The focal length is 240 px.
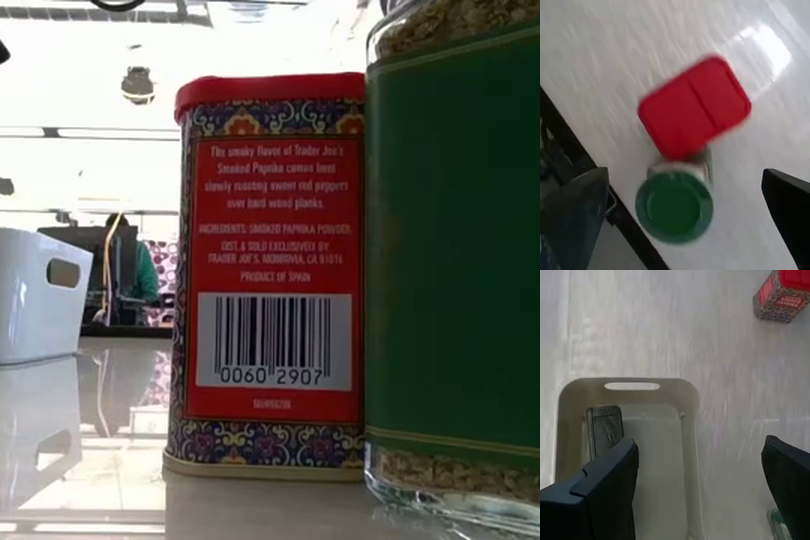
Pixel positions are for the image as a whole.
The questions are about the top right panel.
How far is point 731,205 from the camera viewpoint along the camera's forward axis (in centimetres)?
24.4

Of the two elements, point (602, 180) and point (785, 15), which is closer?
point (602, 180)

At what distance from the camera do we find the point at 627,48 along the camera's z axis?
0.247 meters

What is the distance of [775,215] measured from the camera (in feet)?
0.319

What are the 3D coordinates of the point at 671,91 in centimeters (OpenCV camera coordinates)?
(-0.3, -2.9, 16.3)

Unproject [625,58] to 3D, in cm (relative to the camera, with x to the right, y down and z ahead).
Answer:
(-5.2, -7.9, 24.9)

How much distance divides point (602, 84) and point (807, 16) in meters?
0.203

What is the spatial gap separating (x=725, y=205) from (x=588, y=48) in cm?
21.7

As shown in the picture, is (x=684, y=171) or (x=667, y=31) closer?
(x=684, y=171)

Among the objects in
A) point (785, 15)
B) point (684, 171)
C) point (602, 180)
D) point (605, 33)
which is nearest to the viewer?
point (602, 180)

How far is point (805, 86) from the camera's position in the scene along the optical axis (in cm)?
22.2

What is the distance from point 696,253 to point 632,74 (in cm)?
19.9

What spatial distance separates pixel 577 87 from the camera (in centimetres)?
26.1

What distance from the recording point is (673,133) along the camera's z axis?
0.165m

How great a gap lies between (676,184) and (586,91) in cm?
17.0

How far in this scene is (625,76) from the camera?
25.0 cm

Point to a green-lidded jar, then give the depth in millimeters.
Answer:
[673,206], 145 millimeters

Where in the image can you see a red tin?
(694, 106)

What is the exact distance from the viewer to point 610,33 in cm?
24.9
